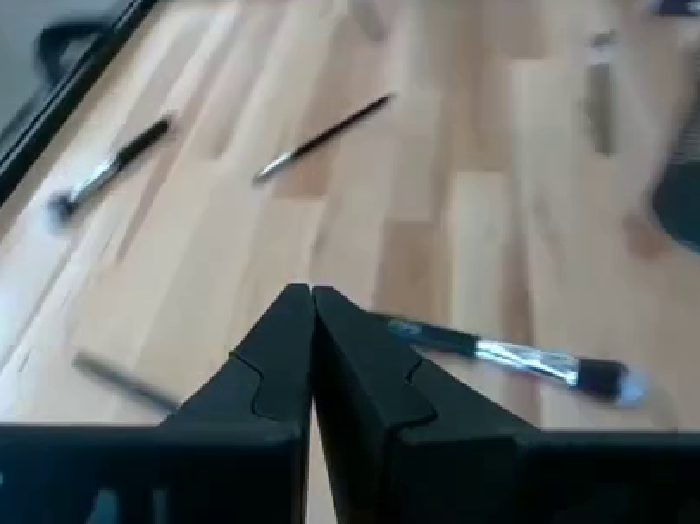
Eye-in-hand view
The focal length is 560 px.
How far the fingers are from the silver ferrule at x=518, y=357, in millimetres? about 220 mm
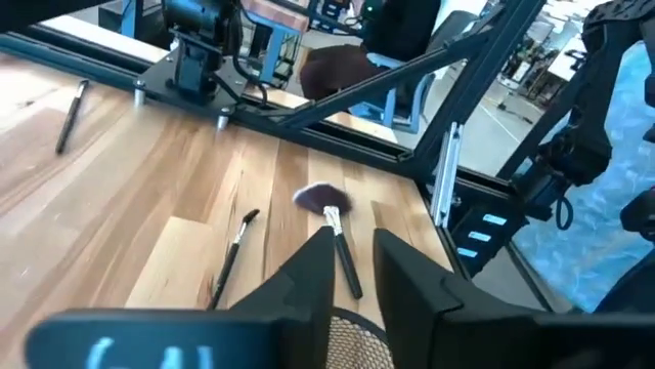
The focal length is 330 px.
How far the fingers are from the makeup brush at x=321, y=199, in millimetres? about 283 mm
